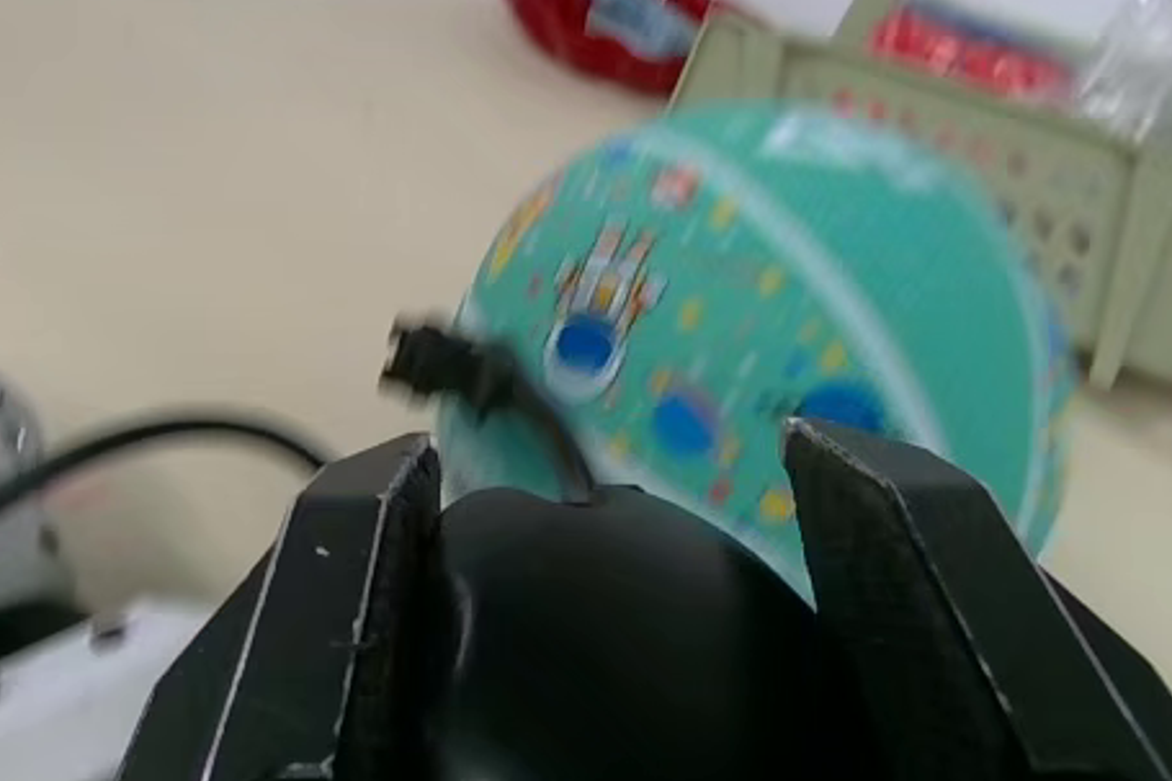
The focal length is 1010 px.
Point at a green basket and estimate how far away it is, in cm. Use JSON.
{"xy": [1150, 241], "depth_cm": 44.4}
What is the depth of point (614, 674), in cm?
7.1
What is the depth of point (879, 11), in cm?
67.4
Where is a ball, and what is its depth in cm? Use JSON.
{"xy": [732, 271], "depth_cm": 21.6}
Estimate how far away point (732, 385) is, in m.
0.212
